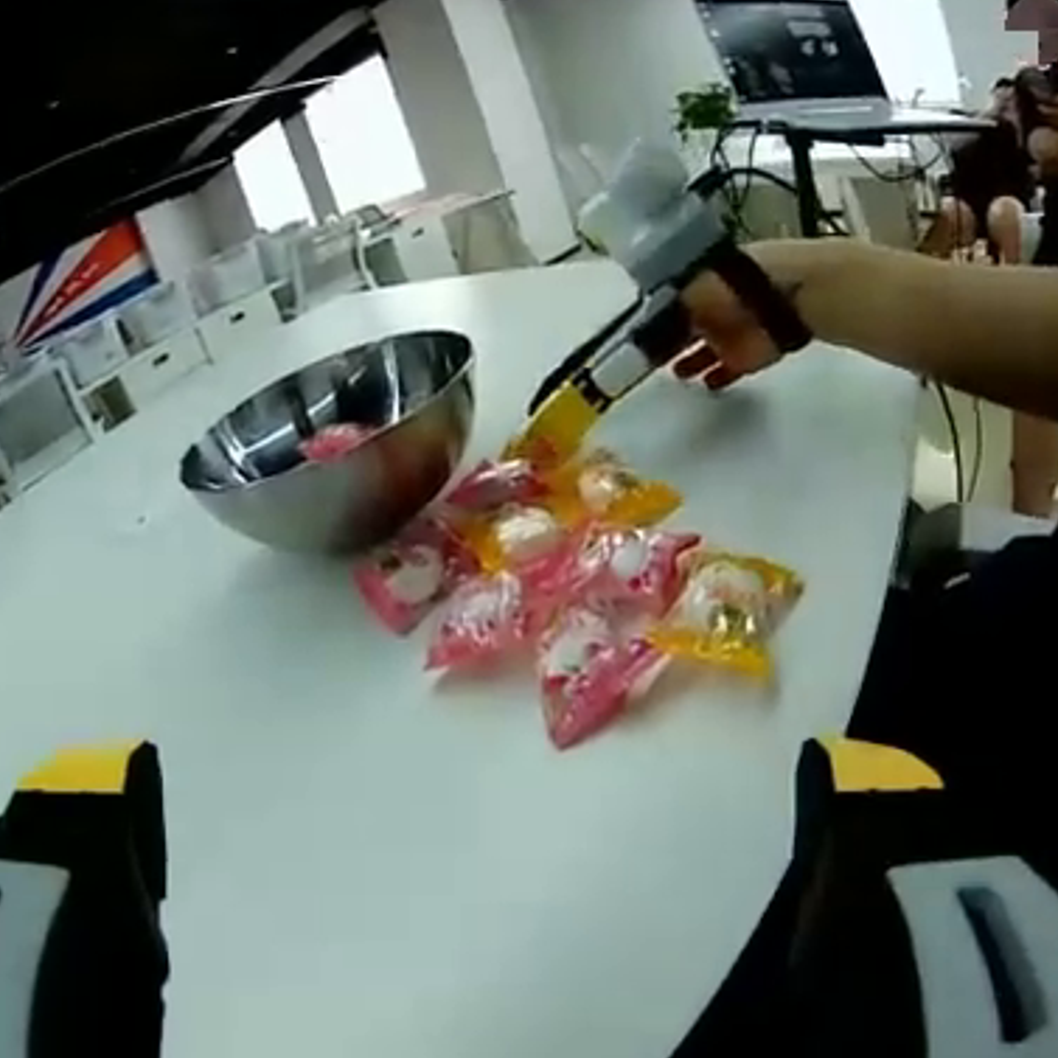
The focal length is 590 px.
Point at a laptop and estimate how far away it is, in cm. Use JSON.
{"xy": [801, 65], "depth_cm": 67.0}
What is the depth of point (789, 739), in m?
0.171
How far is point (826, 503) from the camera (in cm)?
26.4
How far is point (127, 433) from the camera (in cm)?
89.8
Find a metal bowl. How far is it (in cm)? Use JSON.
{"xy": [399, 385], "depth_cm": 41.8}
